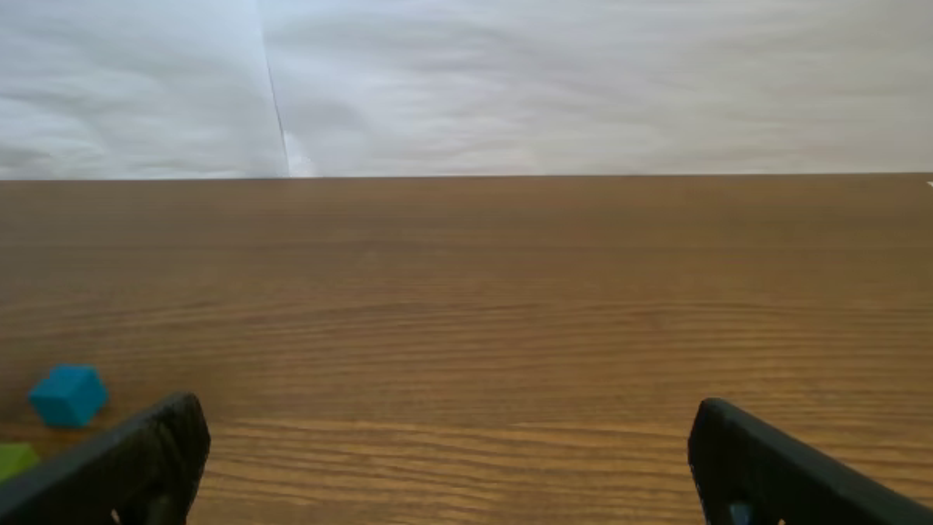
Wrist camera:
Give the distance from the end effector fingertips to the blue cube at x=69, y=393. 12.5 in
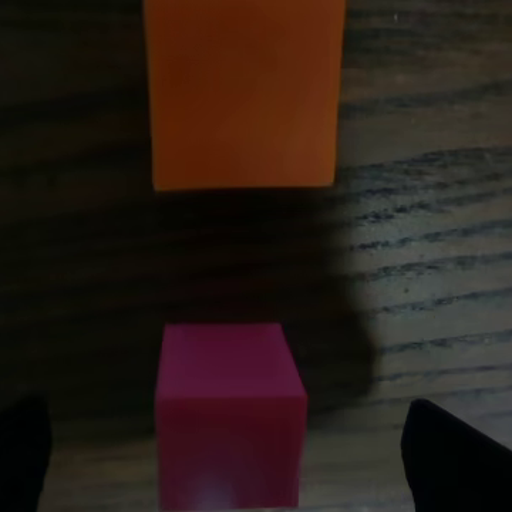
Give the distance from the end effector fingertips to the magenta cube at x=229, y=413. 0.9 in
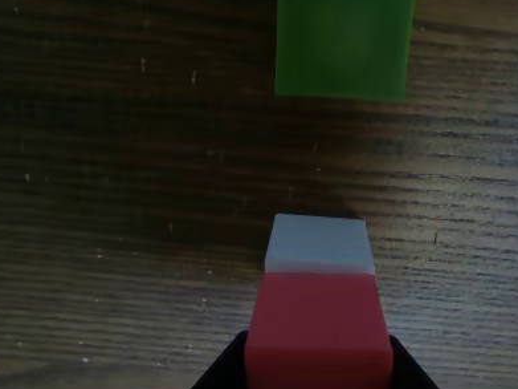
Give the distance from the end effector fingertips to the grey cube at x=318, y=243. 1.1 in
